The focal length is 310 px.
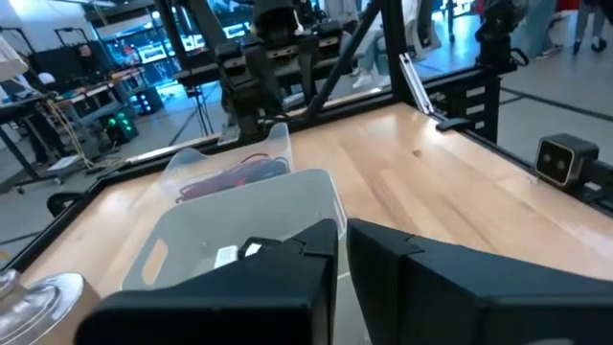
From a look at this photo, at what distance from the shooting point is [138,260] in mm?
276

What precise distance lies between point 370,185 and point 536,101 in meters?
2.673

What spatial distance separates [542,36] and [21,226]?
5302mm

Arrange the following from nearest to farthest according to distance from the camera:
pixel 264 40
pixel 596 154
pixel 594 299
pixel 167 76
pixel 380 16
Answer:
pixel 594 299, pixel 596 154, pixel 264 40, pixel 380 16, pixel 167 76

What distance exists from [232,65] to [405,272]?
0.445 m

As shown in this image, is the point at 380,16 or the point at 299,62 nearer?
the point at 299,62

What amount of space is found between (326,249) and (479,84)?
2.521 ft

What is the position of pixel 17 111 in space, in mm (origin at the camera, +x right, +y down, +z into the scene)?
(-3233, -712, 3408)

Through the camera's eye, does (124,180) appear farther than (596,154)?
Yes

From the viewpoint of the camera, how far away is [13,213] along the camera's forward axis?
10.083 feet

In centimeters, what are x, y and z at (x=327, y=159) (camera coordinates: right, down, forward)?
(3.1, -2.8, 54.2)

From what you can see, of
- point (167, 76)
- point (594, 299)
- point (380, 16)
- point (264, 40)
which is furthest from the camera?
point (167, 76)

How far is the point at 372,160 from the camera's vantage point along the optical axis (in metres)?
0.498

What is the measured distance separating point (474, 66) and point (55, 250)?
903 mm

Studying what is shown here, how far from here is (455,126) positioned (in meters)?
0.522

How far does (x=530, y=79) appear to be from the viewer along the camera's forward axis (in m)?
2.827

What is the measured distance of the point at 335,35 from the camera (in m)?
0.444

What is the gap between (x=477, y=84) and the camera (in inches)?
27.39

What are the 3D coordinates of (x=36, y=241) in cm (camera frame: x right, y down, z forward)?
(-44.3, 10.8, 49.9)

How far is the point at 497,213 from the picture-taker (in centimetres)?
32.8

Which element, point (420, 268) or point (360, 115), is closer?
point (420, 268)

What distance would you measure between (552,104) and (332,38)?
8.516 ft

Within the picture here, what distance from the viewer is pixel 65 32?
373.9cm
